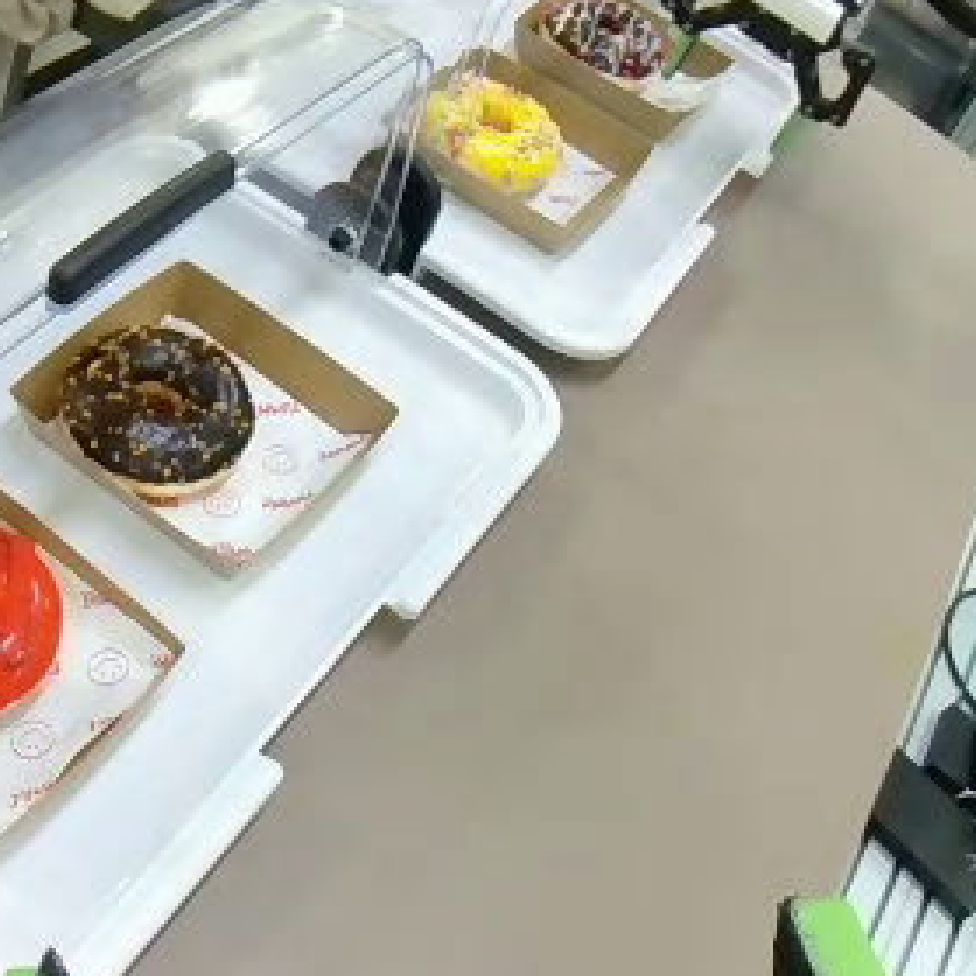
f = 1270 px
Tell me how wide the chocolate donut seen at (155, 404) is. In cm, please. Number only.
9.2

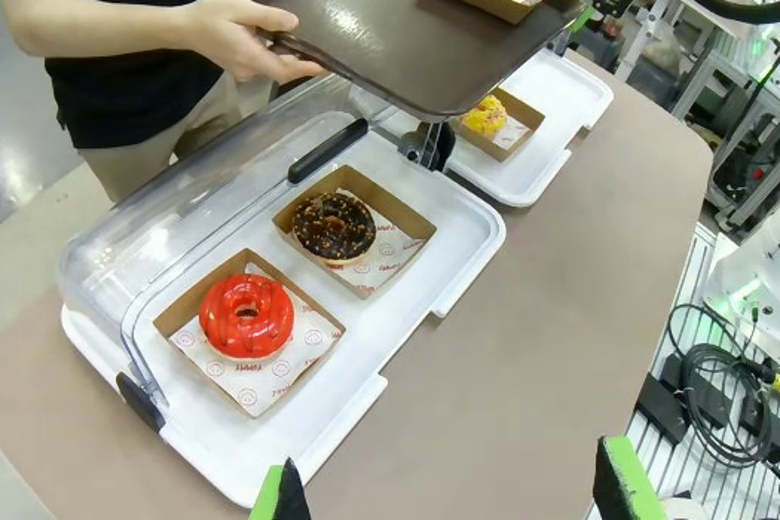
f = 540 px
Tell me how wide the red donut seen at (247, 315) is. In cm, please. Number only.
9.1

